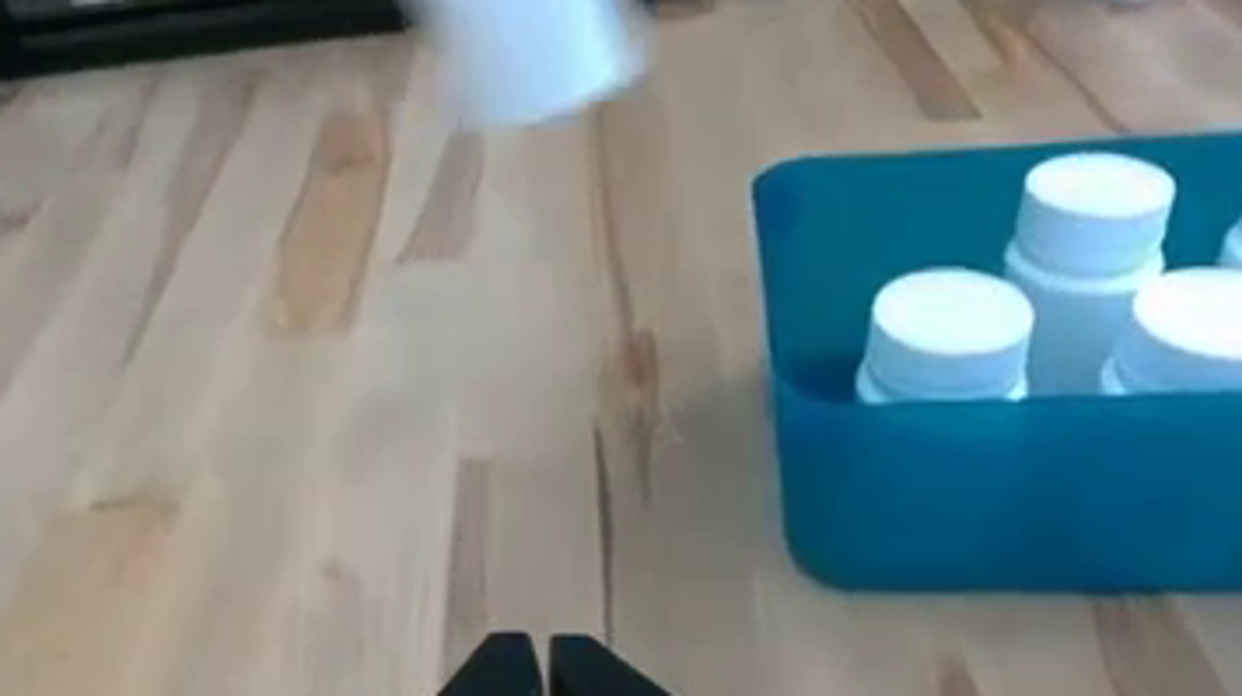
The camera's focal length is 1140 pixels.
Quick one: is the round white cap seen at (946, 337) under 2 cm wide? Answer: no
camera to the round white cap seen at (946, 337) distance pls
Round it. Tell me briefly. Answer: 26 cm from the camera.
